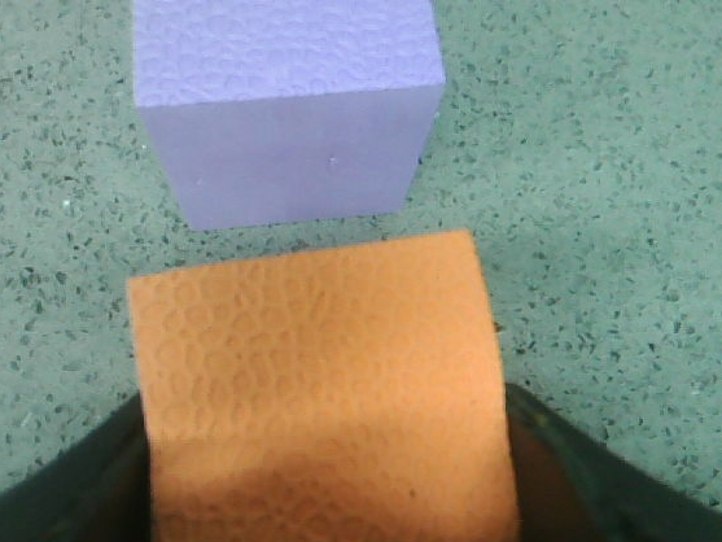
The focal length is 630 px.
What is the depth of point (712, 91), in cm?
19.6
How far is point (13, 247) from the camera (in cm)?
17.4
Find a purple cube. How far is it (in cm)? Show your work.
Position in the image: (288, 110)
Edges: (140, 114), (433, 114)
Span in pixels = 433 − 140 = 293 px
Real span ≈ 5.9 cm
Depth = focal length × real span ÷ span in pixels = 630 × 5.9 ÷ 293 = 12.7 cm
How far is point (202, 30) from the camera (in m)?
0.126
